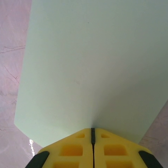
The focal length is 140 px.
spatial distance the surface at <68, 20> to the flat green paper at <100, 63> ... 3.2 centimetres
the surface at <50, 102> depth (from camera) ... 10.6 centimetres
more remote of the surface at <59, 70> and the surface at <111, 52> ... the surface at <59, 70>
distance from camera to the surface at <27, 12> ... 9.6 centimetres
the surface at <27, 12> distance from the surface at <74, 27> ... 4.0 centimetres
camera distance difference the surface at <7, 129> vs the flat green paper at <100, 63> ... 7.3 centimetres
